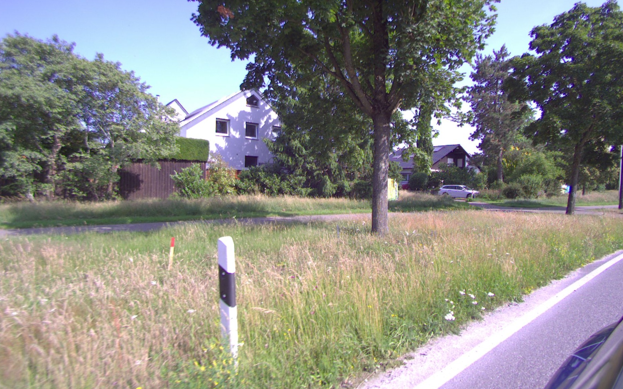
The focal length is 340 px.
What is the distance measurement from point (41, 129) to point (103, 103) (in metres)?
3.07

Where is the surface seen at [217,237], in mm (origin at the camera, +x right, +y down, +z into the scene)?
(-1978, 871, 7164)

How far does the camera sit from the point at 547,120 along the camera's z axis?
1334 centimetres

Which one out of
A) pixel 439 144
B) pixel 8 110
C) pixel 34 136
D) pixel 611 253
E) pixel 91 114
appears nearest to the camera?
pixel 611 253

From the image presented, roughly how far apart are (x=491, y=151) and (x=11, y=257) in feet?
140

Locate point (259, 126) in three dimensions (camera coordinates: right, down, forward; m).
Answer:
(-4.46, -5.62, 29.08)

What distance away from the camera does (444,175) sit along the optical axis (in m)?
42.6

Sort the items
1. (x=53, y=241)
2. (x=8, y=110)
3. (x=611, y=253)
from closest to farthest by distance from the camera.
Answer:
1. (x=53, y=241)
2. (x=611, y=253)
3. (x=8, y=110)

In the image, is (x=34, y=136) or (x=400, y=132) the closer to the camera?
(x=400, y=132)

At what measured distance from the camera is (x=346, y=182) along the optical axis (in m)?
21.4

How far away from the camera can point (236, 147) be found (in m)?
27.8

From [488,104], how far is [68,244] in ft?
131

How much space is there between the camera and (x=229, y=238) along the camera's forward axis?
7042 millimetres

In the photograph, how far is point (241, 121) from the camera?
28.0 metres

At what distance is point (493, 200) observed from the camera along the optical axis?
27.2 m

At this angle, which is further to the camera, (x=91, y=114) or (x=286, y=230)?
(x=91, y=114)

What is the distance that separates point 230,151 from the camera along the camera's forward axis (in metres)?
27.5

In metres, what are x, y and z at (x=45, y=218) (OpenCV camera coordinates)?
(-8.59, 0.74, 10.92)

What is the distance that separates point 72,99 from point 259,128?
52.9 ft

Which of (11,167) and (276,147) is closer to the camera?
(11,167)

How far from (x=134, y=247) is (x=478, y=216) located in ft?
31.8

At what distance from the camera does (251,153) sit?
2866 centimetres

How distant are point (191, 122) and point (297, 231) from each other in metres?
20.3
